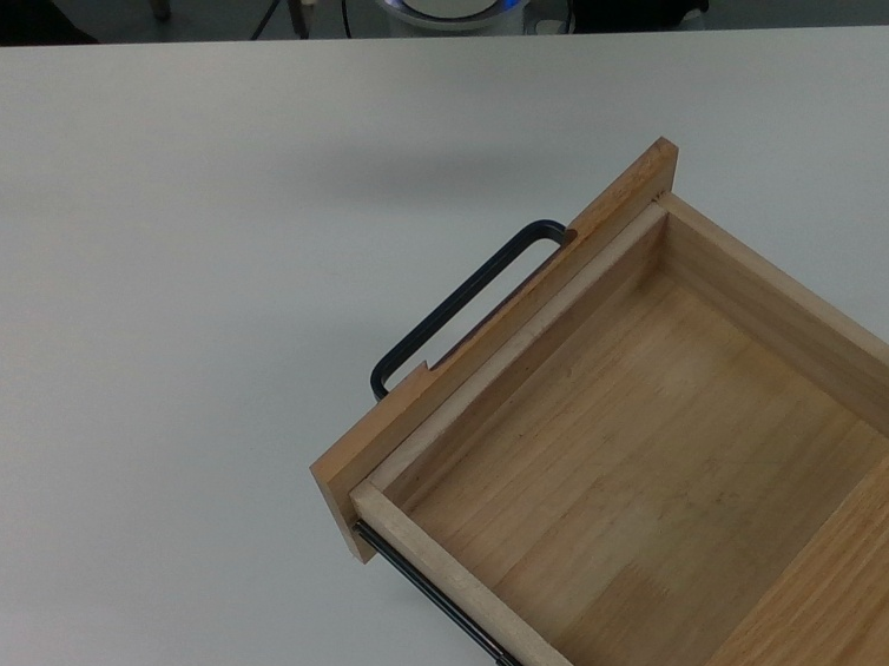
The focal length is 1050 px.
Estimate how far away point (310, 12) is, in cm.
66.4
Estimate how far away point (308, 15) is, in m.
0.667
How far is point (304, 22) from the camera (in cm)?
67.3
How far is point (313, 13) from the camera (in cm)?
66.7
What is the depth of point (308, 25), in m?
0.674
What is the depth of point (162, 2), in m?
0.675
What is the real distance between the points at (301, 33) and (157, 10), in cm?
9.3
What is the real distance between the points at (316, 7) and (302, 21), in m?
0.013
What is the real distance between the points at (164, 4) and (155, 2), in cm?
0.9
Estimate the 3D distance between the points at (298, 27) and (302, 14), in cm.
0.9
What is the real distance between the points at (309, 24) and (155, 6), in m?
0.100
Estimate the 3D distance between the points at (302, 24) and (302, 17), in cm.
0.5
